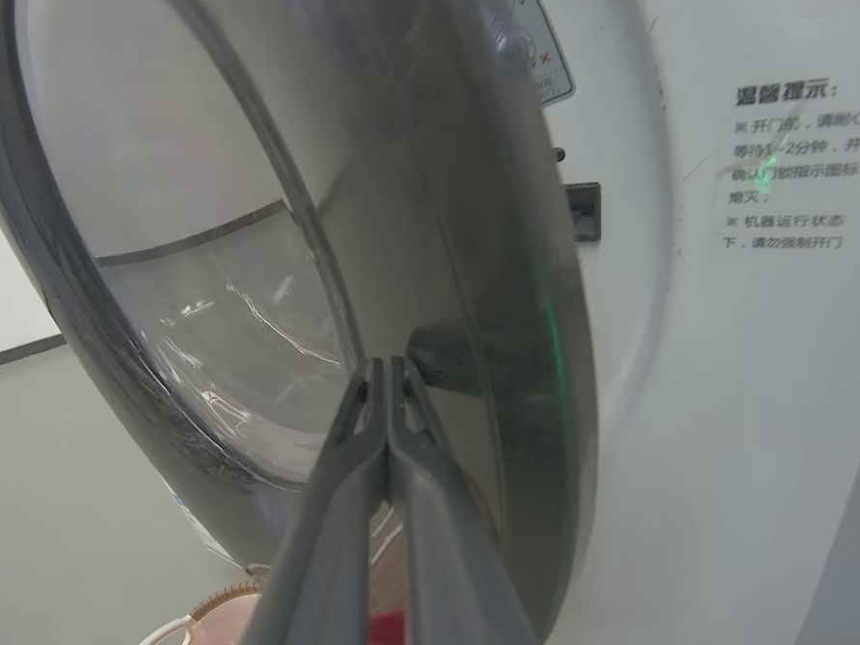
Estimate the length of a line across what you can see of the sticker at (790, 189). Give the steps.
Real span ~ 4.6 cm
Edge pixels: (784, 253), (802, 78)
Span in the image = sqrt((802 - 784)**2 + (253 - 78)**2) = 176 px
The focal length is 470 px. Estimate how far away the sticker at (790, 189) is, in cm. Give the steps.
Depth = focal length * real span / span in the image = 470 * 4.6 / 176 = 12.3 cm
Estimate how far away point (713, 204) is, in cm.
13.2
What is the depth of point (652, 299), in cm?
16.3
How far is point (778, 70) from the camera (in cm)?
11.2
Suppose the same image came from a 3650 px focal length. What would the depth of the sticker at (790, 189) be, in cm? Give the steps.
Depth = focal length * real span / span in the image = 3650 * 4.6 / 176 = 95.4 cm
